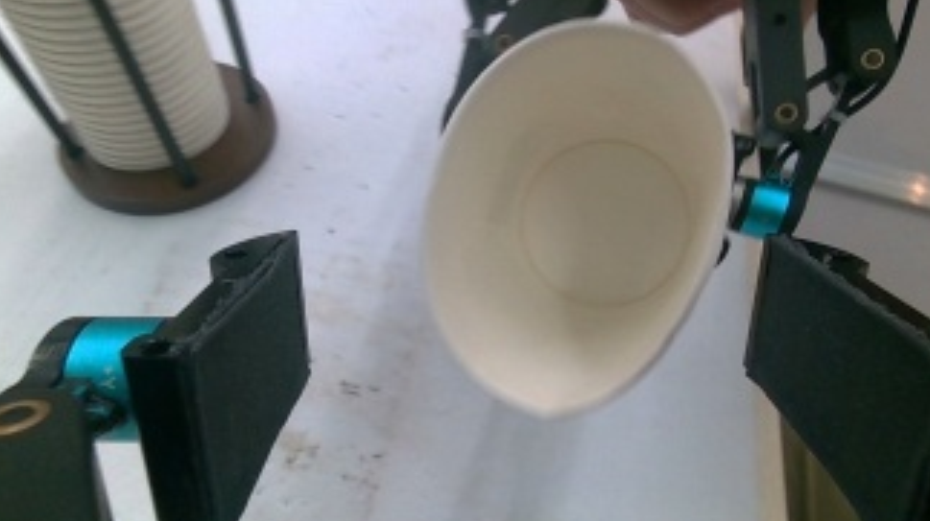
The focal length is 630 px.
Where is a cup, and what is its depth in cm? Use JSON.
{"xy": [580, 202], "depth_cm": 14.8}
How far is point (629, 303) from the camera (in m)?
0.146
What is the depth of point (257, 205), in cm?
30.9
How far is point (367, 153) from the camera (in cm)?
33.3
